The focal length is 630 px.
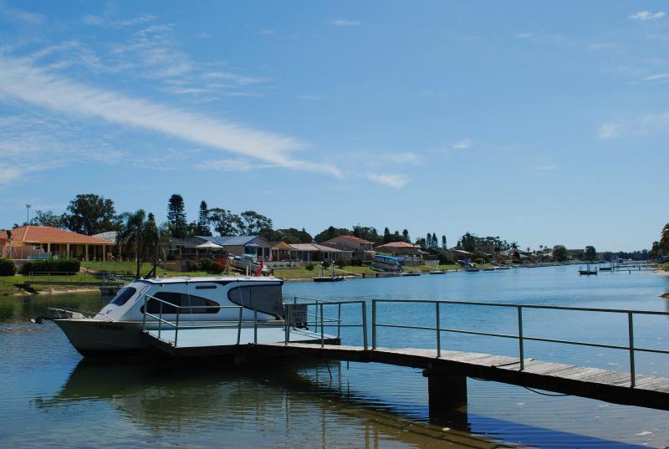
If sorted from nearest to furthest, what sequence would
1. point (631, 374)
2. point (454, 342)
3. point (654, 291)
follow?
point (631, 374), point (454, 342), point (654, 291)

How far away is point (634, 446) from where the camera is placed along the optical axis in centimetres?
1104

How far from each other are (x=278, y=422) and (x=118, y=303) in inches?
391

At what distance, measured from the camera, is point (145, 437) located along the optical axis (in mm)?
12156

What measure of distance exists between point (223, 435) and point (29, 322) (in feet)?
80.6

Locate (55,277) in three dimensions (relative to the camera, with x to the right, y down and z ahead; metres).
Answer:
(-27.78, 5.25, 63.16)

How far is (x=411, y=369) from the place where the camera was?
18656 mm

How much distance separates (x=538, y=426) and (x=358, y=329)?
62.8ft

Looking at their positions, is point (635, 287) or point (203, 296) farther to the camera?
point (635, 287)

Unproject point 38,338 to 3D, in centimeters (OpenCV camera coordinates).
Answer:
(-1235, 475, 2650)

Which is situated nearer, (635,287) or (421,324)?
(421,324)

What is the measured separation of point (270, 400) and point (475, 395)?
493 cm

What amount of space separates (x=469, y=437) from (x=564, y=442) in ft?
5.49

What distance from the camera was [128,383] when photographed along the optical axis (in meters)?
17.2

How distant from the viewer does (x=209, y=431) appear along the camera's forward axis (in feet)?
40.8

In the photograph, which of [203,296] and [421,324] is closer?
[203,296]

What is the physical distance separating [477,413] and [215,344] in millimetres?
7245

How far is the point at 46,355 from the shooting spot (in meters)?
22.0

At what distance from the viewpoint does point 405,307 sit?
4625 cm

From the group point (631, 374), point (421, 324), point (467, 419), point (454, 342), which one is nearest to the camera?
point (631, 374)

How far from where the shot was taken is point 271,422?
13.1 metres

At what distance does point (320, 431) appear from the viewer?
40.8 feet

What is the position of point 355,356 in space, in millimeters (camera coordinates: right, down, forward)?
(508, 3149, 15109)
